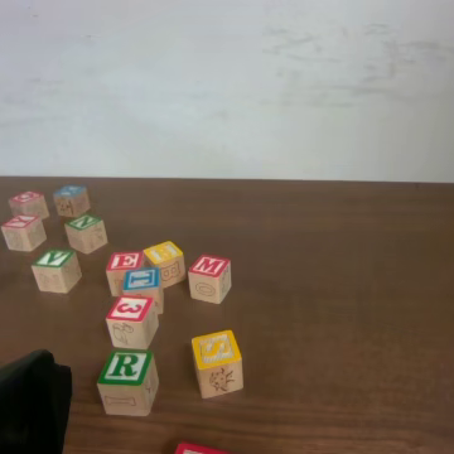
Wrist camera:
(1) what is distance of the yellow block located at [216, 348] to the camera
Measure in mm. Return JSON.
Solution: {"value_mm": 289}
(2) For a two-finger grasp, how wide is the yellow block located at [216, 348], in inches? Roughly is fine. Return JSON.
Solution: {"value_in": 1}
